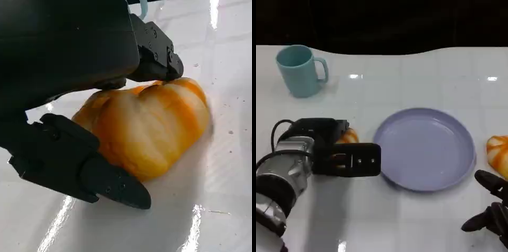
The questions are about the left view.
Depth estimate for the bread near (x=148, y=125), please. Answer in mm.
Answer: Approximately 127 millimeters.
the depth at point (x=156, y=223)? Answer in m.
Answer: About 0.122 meters from the camera.
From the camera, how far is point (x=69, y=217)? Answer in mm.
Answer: The camera is 149 millimeters from point (x=69, y=217).
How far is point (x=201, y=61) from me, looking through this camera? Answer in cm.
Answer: 21.3 centimeters, roughly.
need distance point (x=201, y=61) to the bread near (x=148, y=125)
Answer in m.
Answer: Best guess: 0.127 meters.
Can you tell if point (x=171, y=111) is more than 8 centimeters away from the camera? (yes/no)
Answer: Yes.
